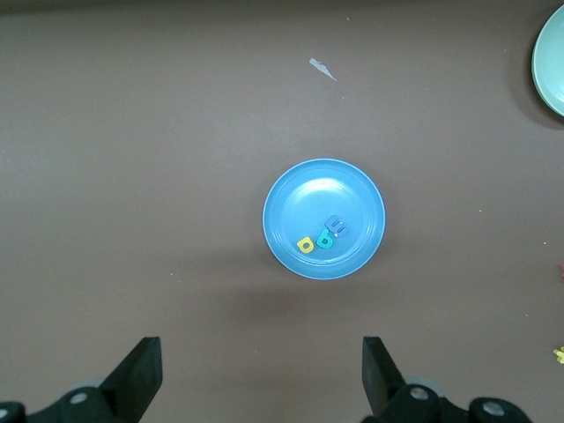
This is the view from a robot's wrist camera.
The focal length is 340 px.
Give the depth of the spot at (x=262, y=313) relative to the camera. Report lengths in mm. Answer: 596
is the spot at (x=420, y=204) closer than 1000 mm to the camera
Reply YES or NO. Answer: YES
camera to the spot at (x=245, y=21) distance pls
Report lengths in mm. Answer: 552
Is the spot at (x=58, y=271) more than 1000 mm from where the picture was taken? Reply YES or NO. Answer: NO
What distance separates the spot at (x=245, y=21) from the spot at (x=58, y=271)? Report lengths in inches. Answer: 21.1
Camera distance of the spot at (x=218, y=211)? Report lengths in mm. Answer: 582
